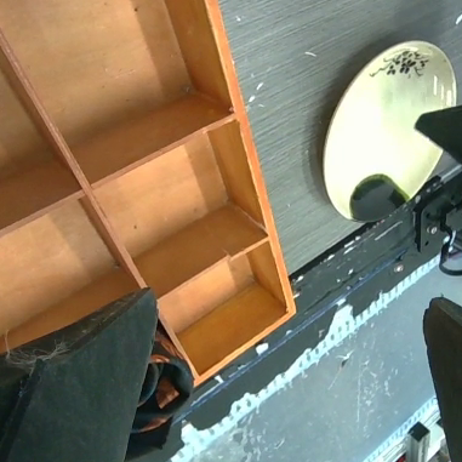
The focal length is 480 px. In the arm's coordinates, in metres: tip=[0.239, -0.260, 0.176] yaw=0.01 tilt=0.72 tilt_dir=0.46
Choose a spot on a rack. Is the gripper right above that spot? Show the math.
Rack: pixel (84, 170)
Where the gripper would land: (138, 169)
Offset right in the picture ≈ -0.021 m
Offset up in the picture ≈ 0.000 m
Picture right, in the arm's axes = (cos(yaw), sin(yaw)) = (cos(0.01), sin(0.01)) = (1.000, 0.010)
Picture up, in the arm's axes = (-sin(yaw), cos(yaw)) = (-0.010, 1.000)
Move = offset right * picture right + offset up * picture up = -0.021 * (1.000, 0.010) + 0.000 * (-0.010, 1.000) = (-0.021, 0.000) m
New position = tip + move = (0.239, -0.260) + (-0.021, 0.000) = (0.218, -0.260) m
Length of the move = sqrt((-0.021)^2 + 0.000^2) = 0.021 m
Lined up (within 0.02 m)? 0.021 >= 0.02, so no
